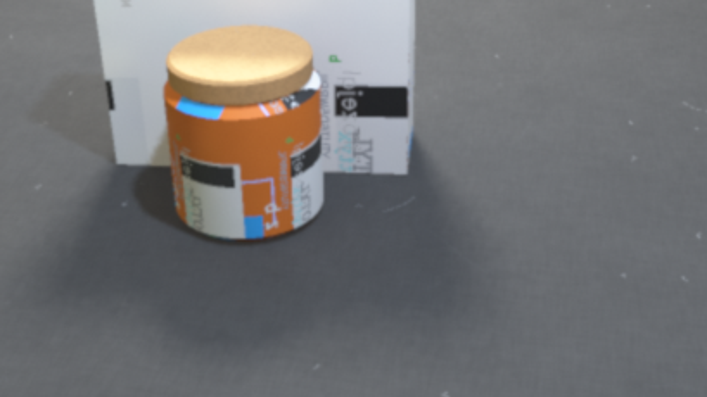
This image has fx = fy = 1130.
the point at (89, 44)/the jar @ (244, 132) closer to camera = The jar @ (244, 132)
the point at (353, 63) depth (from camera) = 67.5 centimetres
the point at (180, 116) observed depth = 61.2 centimetres
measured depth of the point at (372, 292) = 60.0 centimetres
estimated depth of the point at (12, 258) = 63.3 centimetres
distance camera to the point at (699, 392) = 52.9 centimetres
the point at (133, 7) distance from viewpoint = 67.1 centimetres
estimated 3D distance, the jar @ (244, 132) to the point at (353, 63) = 10.2 centimetres
